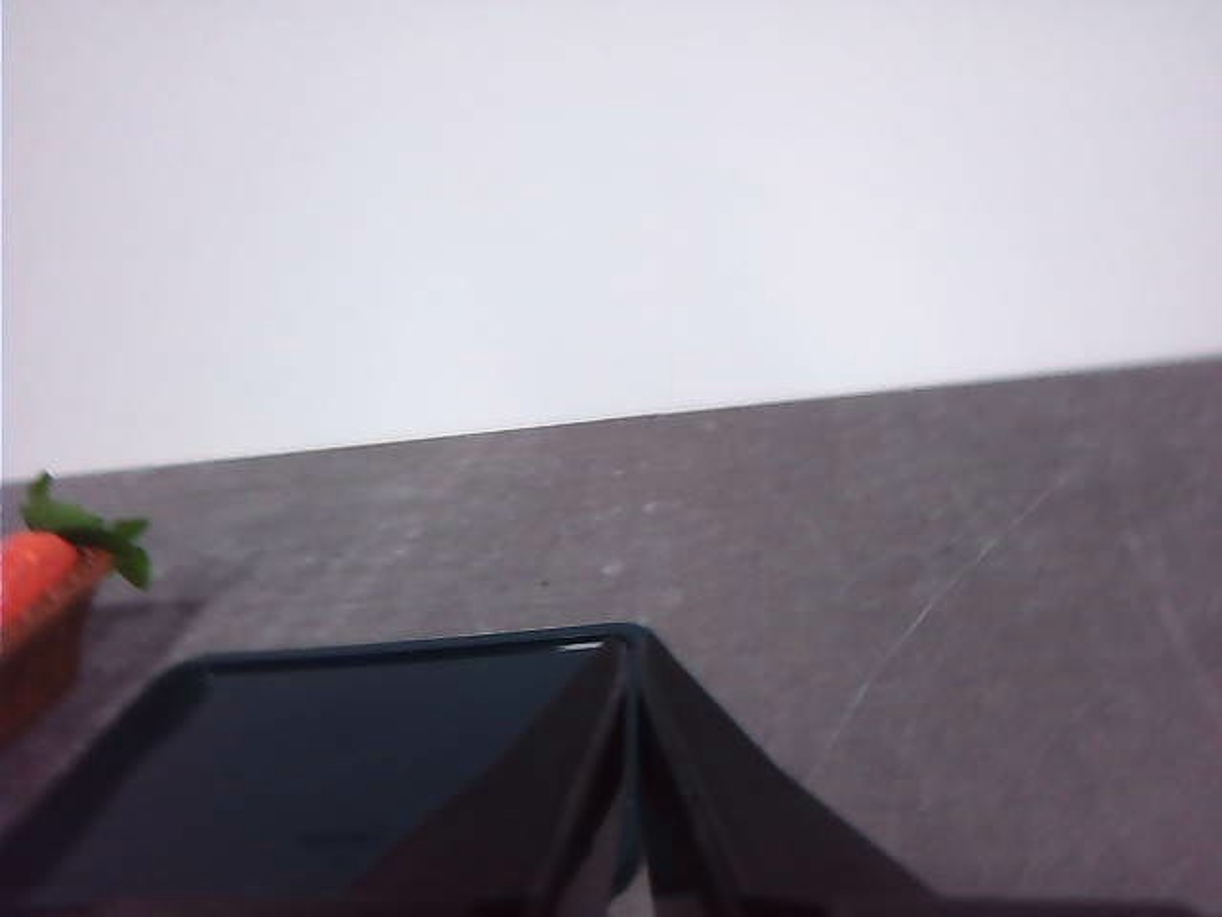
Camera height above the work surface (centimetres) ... 24
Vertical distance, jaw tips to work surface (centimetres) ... 17
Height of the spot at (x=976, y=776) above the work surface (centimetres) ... 0
